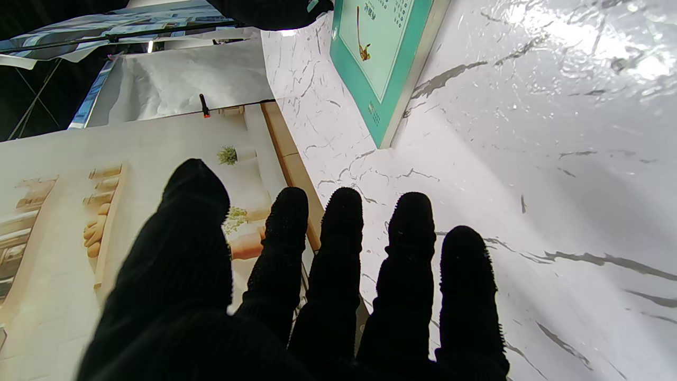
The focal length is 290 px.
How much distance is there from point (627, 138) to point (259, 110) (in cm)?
116.9

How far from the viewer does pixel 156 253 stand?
61mm

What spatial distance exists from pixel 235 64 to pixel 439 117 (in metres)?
2.65

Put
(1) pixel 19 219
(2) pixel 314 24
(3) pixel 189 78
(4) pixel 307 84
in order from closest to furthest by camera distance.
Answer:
(2) pixel 314 24 → (4) pixel 307 84 → (1) pixel 19 219 → (3) pixel 189 78

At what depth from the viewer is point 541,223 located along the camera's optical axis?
13.3 cm

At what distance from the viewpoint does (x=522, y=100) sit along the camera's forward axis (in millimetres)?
129

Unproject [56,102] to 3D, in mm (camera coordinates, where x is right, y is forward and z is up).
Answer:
(-3775, 3965, 1364)

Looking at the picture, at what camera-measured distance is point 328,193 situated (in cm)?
51.0

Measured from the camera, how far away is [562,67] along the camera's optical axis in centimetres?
11.0

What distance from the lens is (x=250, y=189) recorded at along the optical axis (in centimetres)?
87.0

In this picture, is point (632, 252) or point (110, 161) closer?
point (632, 252)

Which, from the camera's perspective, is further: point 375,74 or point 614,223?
point 375,74

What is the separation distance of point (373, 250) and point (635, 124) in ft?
0.91

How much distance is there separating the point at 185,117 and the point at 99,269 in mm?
652

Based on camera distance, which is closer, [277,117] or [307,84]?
[307,84]

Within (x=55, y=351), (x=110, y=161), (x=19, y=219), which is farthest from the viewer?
(x=110, y=161)

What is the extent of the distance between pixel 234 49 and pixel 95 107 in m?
1.25

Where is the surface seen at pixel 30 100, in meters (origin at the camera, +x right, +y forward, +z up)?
(-3.675, 3.511, 1.234)

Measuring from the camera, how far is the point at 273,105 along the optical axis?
116.4 cm

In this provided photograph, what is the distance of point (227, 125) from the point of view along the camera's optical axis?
42.79 inches

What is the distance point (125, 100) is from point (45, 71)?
3.04 meters

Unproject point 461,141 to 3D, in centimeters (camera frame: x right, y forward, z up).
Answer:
(8.0, 17.1, 3.5)

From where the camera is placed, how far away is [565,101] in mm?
112
